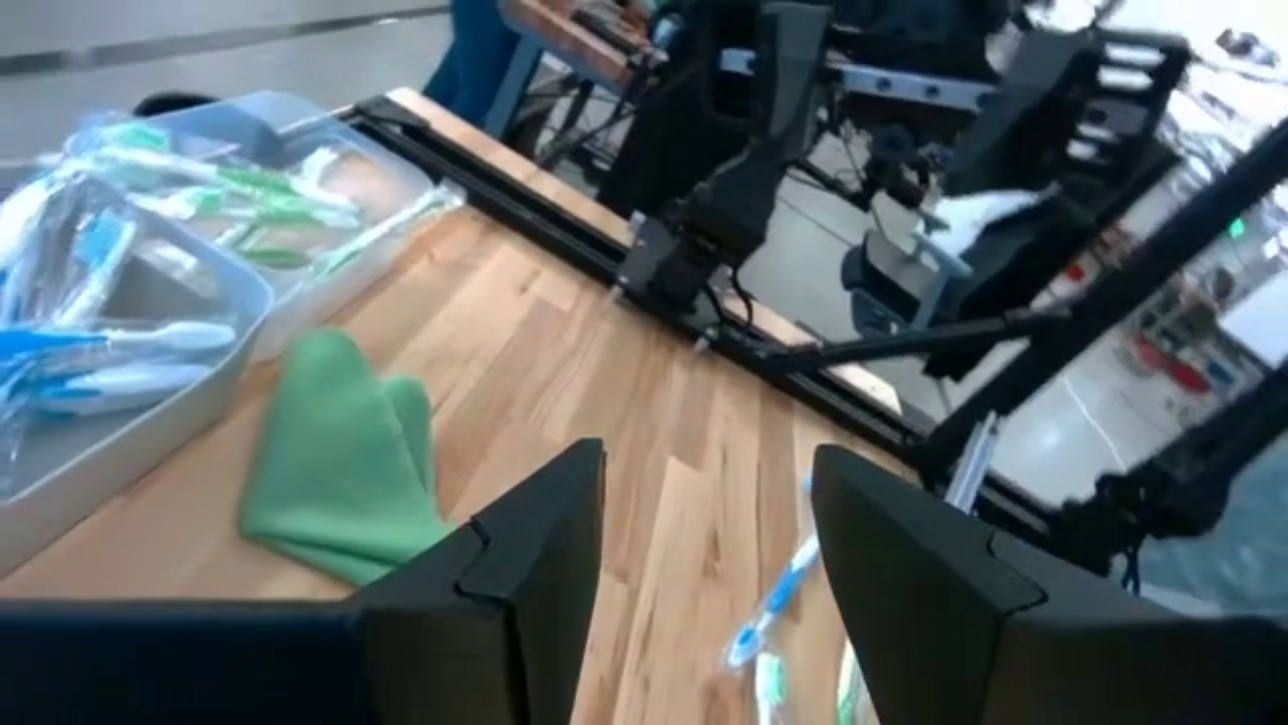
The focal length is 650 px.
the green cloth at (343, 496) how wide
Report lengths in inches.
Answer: About 3.9 in across.
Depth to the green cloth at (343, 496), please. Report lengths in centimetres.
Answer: Maybe 36.0 cm.
